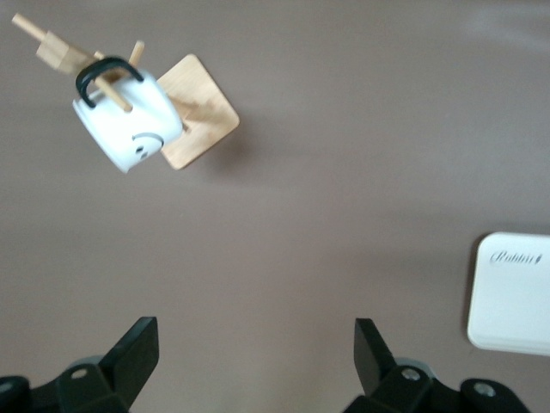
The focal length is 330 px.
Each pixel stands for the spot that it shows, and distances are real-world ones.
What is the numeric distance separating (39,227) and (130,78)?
52.9 cm

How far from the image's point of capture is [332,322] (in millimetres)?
659

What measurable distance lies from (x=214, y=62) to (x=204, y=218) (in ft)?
0.983

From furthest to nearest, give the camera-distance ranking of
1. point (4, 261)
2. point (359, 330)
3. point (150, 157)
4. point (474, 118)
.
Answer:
point (4, 261) → point (150, 157) → point (474, 118) → point (359, 330)

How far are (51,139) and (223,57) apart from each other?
397mm

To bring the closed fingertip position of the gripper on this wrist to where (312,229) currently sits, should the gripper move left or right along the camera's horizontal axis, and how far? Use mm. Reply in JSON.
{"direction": "right", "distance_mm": 77}

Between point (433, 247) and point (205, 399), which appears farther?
point (205, 399)

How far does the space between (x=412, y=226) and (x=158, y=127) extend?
0.479 meters

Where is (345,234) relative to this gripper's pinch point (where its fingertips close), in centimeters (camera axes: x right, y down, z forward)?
(13.9, -1.6, 47.4)

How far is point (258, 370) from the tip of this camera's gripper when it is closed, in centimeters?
58.7

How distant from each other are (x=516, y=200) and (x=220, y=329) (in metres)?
0.618

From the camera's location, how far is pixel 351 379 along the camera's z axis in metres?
0.667

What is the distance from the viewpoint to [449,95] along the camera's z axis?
59.4 centimetres

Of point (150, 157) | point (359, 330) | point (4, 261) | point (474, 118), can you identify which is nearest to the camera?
point (359, 330)

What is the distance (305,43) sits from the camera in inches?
24.05

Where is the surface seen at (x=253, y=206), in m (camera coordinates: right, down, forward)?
(-0.046, -0.008, 0.651)

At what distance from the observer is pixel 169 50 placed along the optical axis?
0.638 metres

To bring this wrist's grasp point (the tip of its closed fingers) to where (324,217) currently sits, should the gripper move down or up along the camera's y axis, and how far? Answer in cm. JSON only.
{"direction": "up", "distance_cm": 4.9}

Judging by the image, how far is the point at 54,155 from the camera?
0.685m

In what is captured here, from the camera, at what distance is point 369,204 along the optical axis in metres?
0.628

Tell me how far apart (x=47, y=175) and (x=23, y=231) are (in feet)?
0.440

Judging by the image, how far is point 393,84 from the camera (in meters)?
0.602

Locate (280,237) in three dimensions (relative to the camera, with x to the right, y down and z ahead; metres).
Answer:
(0.006, 0.052, 0.652)

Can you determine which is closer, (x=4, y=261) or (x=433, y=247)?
(x=433, y=247)

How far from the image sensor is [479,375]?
63.9 cm

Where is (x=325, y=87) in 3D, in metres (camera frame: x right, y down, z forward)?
(0.088, -0.227, 0.615)

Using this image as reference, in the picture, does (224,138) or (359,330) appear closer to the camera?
(359,330)
